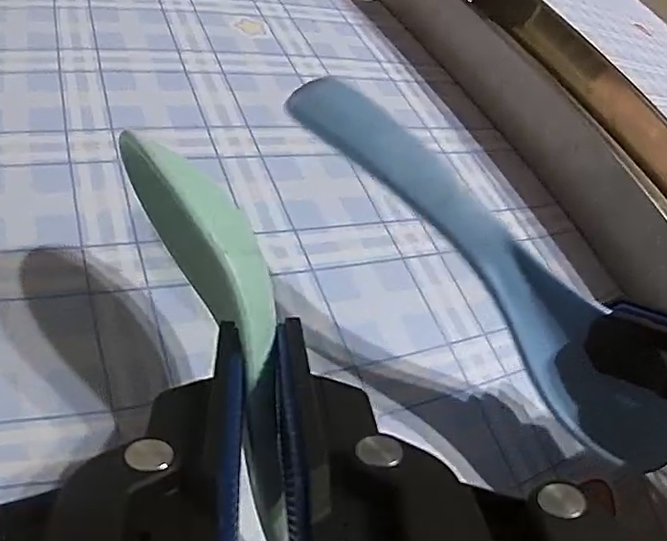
<question>Let me know the depth of pixel (357, 353). (in mm) Just the number.</question>
<answer>170</answer>
<question>Of the two, pixel (216, 288) and pixel (334, 476), which one is farther back?</question>
<answer>pixel (216, 288)</answer>
<question>Does pixel (547, 183) fall at a range of less than 110 mm from the camera?</question>
<answer>No.</answer>
<question>At what distance from the camera does pixel (368, 153) appear? (in mm) Just the number.</question>
<answer>149</answer>
